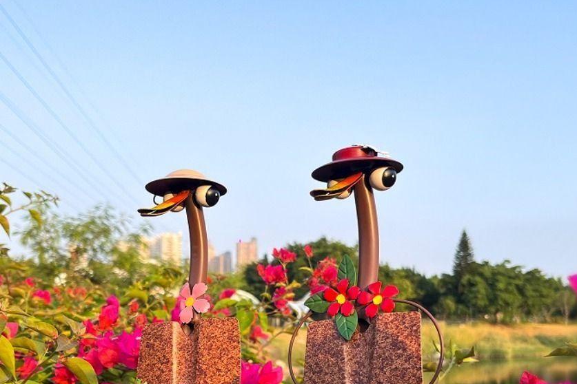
- Is the spot at pixel x=125, y=354 further away from the camera than the curved metal neck at x=367, y=234?
- yes
- What is the distance between the brown metal hat at x=354, y=162 and the spot at pixel x=125, y=354, measured point to point?
- 35.6 cm
- Say the depth of the brown metal hat at x=354, y=162.
- 82.1 cm
- The spot at pixel x=356, y=188 from the curved metal neck at x=367, y=234, distance?
- 3.9 cm
